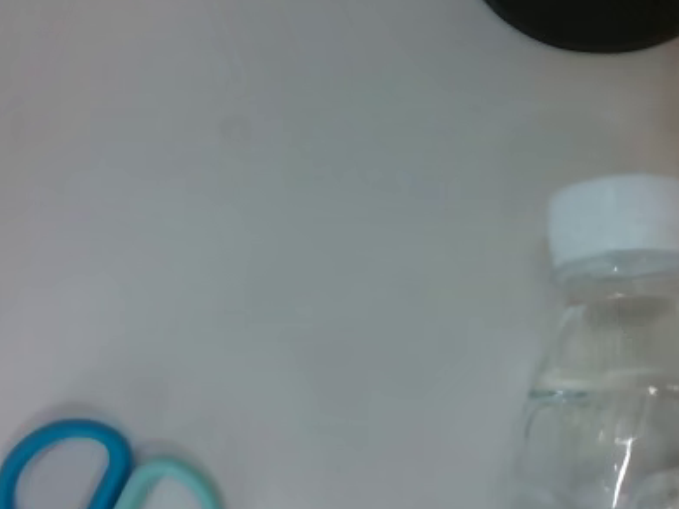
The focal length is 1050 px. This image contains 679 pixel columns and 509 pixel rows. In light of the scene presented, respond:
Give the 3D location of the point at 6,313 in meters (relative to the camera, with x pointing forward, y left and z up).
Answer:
(0.261, 0.079, -0.014)

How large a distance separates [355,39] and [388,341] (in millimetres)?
78

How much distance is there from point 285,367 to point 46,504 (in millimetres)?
62

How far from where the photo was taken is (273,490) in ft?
0.806

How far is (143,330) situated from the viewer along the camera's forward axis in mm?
257

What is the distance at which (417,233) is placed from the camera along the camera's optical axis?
0.257 m

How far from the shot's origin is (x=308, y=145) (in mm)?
265

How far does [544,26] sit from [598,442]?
10.5 cm

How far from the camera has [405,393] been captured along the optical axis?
0.248 m

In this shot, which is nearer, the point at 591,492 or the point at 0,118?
the point at 591,492

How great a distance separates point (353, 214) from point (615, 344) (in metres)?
0.073

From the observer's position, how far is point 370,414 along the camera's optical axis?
0.248 meters

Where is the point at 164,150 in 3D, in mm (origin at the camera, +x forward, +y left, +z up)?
(268, 43, 26)

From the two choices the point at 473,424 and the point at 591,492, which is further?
the point at 473,424

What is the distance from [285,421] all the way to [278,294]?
3.1cm

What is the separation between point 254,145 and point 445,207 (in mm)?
50

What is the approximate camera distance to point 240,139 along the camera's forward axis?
26.6cm

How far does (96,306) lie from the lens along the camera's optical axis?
0.852ft

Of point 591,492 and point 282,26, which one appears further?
point 282,26

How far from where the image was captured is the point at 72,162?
0.882ft

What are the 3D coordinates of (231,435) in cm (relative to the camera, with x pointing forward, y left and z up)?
(25.0, 2.5, -4.2)
